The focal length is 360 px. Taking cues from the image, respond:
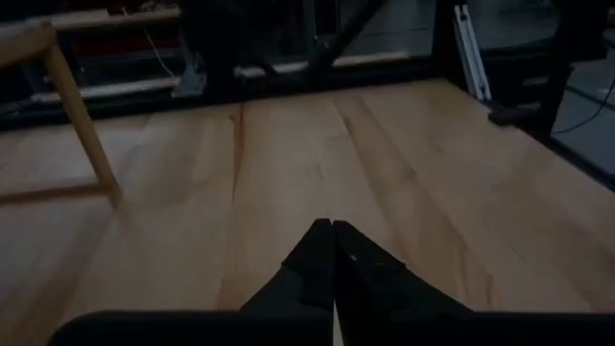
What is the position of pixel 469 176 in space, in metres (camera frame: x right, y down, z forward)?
(0.158, 0.003, 0.354)

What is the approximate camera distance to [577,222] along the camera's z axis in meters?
0.287

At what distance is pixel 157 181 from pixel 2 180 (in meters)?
0.197

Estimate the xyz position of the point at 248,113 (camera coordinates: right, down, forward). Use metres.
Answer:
(-0.087, -0.087, 0.536)

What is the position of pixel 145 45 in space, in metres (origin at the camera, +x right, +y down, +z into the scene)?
(-1.363, -1.072, 3.031)

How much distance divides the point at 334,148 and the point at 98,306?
10.94 inches

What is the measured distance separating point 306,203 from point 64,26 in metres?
2.602

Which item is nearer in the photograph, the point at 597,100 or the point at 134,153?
the point at 134,153

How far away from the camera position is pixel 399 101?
533 mm

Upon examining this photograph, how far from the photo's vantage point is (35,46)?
0.291 meters

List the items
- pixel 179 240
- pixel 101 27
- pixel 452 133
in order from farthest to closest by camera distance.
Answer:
pixel 101 27 → pixel 452 133 → pixel 179 240

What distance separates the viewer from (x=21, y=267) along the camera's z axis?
293 mm

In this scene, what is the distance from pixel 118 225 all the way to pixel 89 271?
0.056 metres

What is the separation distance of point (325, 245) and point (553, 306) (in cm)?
21.4

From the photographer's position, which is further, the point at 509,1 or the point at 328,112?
the point at 509,1

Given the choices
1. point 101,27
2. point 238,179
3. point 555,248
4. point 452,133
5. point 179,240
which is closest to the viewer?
point 555,248

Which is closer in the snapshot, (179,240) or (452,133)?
(179,240)

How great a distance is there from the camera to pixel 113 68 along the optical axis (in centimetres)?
314.5

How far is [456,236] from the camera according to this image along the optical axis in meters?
0.285

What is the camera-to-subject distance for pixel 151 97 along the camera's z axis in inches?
22.44

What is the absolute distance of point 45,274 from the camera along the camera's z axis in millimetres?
283

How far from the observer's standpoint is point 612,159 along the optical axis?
70.01 inches

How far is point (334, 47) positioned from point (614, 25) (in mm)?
461
